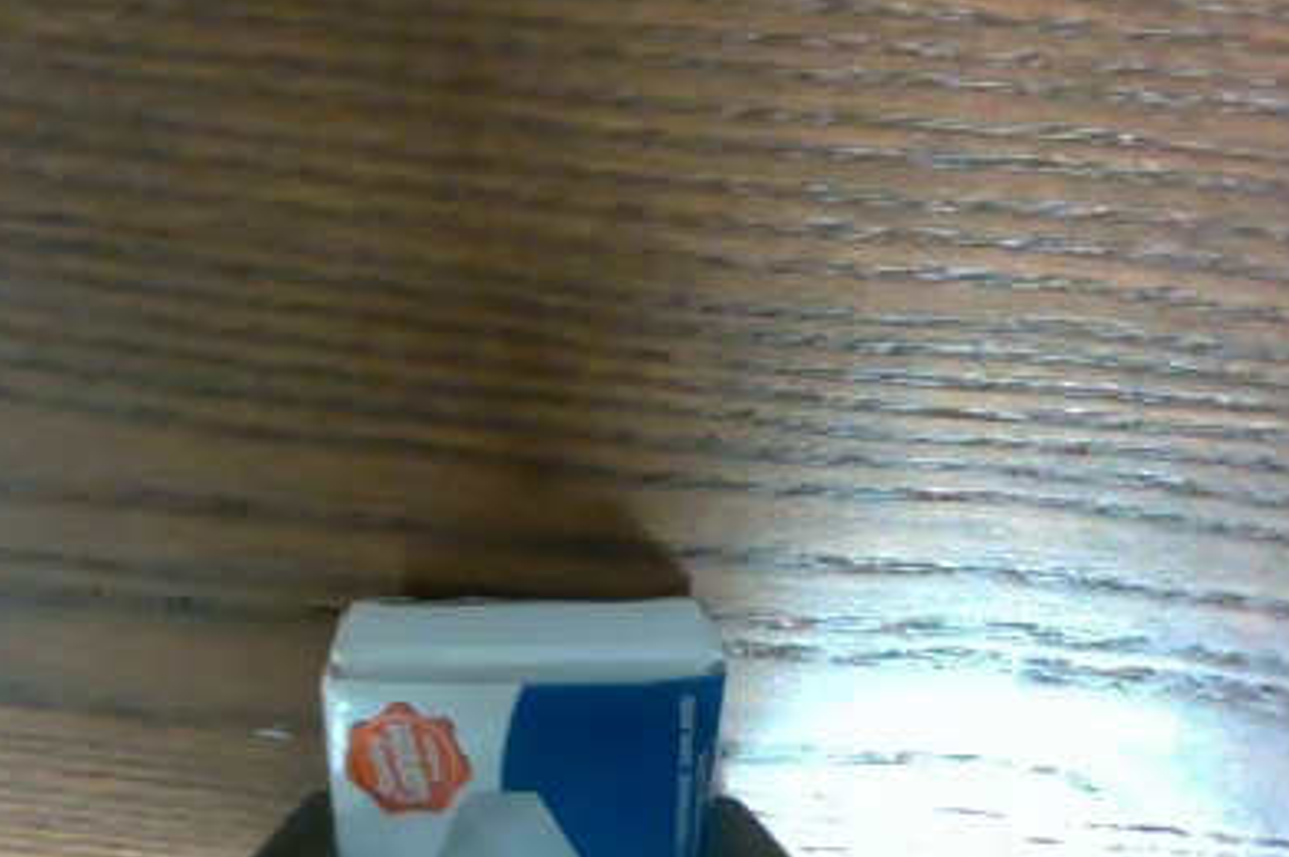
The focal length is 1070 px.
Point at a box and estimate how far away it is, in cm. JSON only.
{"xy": [519, 713], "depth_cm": 7.6}
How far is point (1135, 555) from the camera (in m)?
0.09
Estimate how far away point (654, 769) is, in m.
0.08
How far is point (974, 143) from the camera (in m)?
0.08
